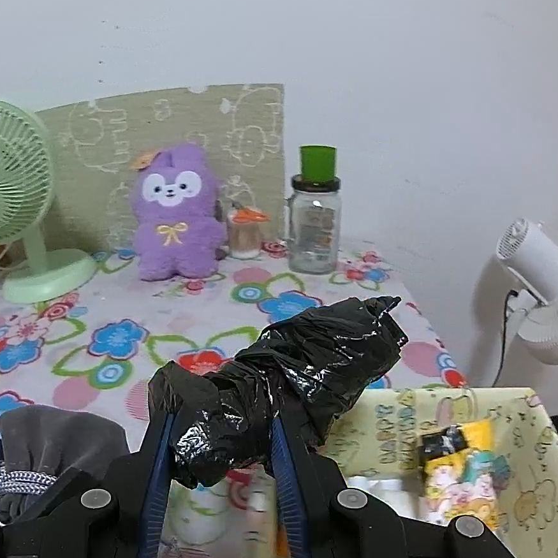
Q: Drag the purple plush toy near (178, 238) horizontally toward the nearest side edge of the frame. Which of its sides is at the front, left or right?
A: left
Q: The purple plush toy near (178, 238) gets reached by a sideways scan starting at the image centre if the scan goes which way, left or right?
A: left
